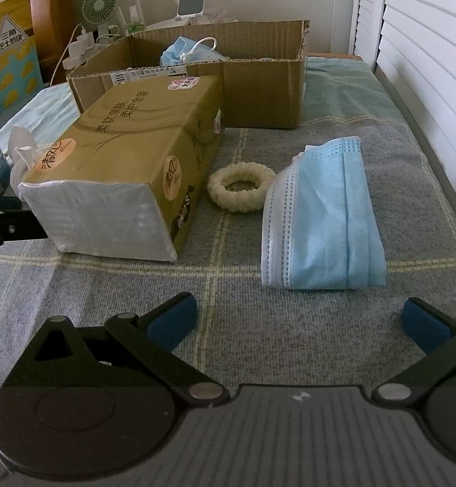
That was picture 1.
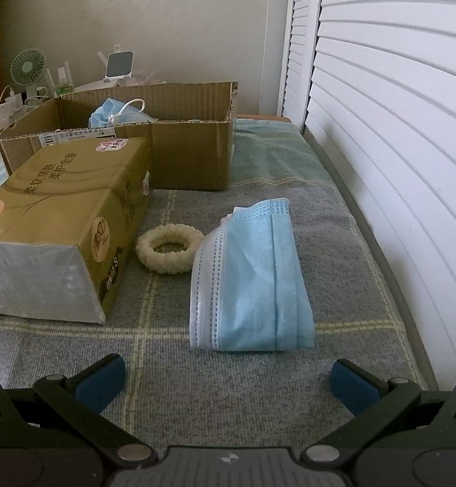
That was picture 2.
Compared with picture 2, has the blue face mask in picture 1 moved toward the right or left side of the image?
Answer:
right
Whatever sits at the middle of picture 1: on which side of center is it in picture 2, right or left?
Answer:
left
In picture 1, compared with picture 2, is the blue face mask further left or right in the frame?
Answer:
right
